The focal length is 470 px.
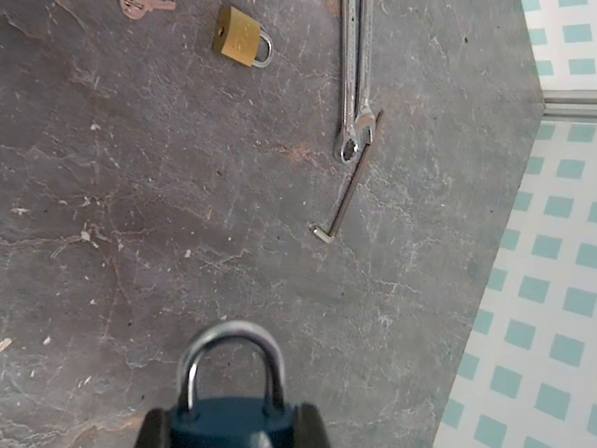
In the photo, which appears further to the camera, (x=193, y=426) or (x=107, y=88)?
(x=107, y=88)

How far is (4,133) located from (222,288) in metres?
0.155

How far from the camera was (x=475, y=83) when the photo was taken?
0.532m

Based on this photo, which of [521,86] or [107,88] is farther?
[521,86]

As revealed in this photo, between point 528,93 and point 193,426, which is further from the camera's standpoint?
point 528,93

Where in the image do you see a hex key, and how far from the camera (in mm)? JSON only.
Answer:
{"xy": [340, 216], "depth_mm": 373}

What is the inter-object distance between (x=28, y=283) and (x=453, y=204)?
1.477 feet

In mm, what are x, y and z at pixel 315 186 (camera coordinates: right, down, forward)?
(10, -27, 343)

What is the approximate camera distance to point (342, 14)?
327mm

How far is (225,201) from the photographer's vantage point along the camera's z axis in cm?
27.7

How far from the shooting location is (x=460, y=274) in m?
0.588

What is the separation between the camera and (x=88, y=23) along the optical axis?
0.190 meters

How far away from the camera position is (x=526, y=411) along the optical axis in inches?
24.90

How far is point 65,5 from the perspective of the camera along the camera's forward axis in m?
0.181

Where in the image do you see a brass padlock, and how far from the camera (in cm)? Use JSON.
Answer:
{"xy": [239, 37], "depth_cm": 24.7}

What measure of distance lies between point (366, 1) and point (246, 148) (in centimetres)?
15.1

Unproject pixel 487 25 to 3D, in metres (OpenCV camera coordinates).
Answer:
(0.200, -0.205, 0.530)

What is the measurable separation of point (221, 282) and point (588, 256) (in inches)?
22.33

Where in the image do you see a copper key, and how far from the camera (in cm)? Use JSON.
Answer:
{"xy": [142, 2], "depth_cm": 20.7}

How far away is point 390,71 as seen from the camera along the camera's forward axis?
0.394m
